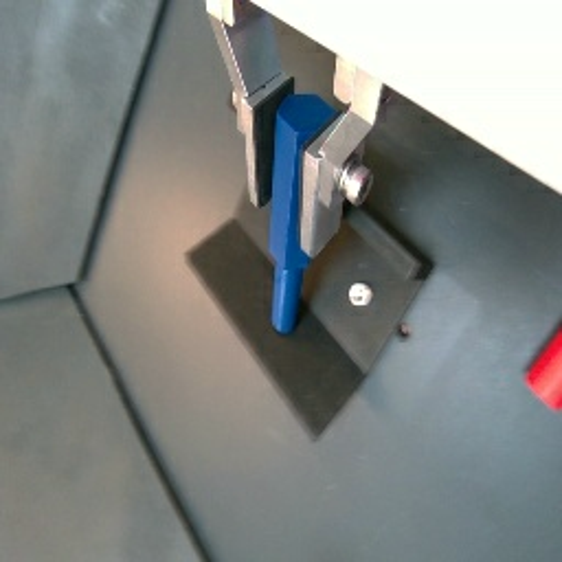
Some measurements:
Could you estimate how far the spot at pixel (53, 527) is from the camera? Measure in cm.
27.3 centimetres
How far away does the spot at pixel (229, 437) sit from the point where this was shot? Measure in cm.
25.6 centimetres
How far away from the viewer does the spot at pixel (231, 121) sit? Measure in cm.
25.0 centimetres
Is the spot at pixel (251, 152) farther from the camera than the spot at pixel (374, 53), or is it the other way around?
the spot at pixel (251, 152)
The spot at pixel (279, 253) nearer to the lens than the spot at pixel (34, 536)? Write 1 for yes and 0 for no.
1
